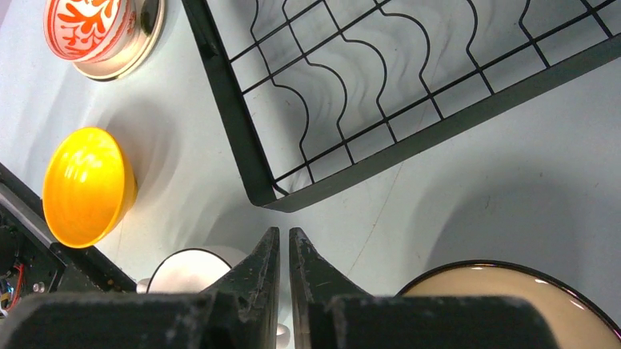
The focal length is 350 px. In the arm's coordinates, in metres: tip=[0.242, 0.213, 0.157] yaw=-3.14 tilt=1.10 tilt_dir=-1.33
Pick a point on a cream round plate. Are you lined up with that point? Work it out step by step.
Cream round plate: pixel (108, 70)
Spot straight below the gripper: (361, 239)
Offset right in the image ≈ -0.279 m
Offset up in the image ≈ 0.196 m
Image right, in the arm's axes = (cos(yaw), sin(yaw)) = (cos(-3.14), sin(-3.14)) = (-1.000, -0.002)
Image up, in the arm's axes = (-sin(yaw), cos(yaw)) = (0.002, -1.000)
Move = offset right × image right + offset up × image up = -0.279 × (-1.000, -0.002) + 0.196 × (0.002, -1.000) = (0.279, -0.195) m
Goal = tip + move = (0.242, 0.213) + (0.279, -0.195) = (0.521, 0.018) m
Length of the move = √(0.279² + (-0.195)²) = 0.340 m
Lined up (within 0.02 m)? 0.340 ≥ 0.02, so no
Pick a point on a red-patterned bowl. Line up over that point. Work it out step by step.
Red-patterned bowl: pixel (90, 25)
Spot straight below the gripper: (361, 239)
Offset right in the image ≈ -0.304 m
Offset up in the image ≈ 0.255 m
Image right, in the arm's axes = (cos(yaw), sin(yaw)) = (cos(-3.14), sin(-3.14)) = (-1.000, -0.002)
Image up, in the arm's axes = (-sin(yaw), cos(yaw)) = (0.002, -1.000)
Move = offset right × image right + offset up × image up = -0.304 × (-1.000, -0.002) + 0.255 × (0.002, -1.000) = (0.305, -0.254) m
Goal = tip + move = (0.242, 0.213) + (0.305, -0.254) = (0.547, -0.041) m
Length of the move = √(0.305² + (-0.254)²) = 0.397 m
Lined up before the move (within 0.02 m)? 0.397 ≥ 0.02, so no
